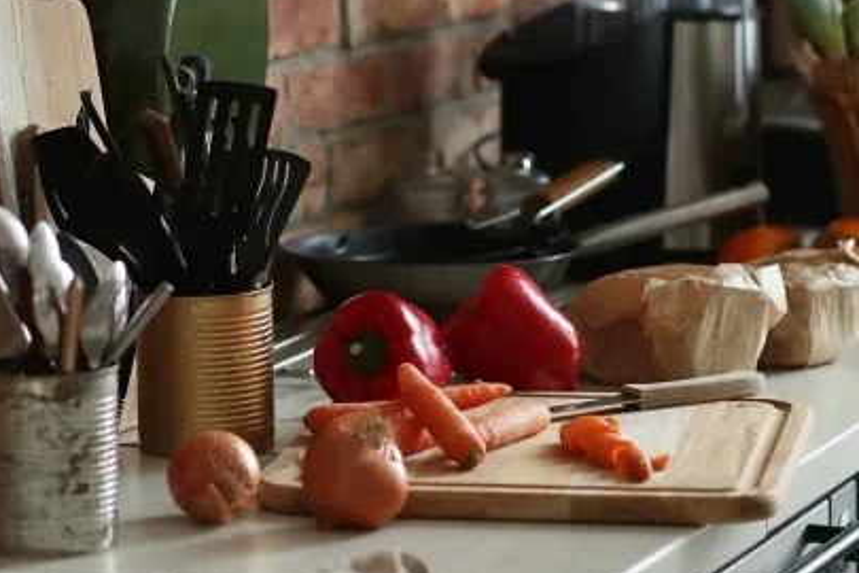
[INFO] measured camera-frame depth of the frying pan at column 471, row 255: 2.9 m
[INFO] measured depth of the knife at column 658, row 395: 2.5 m
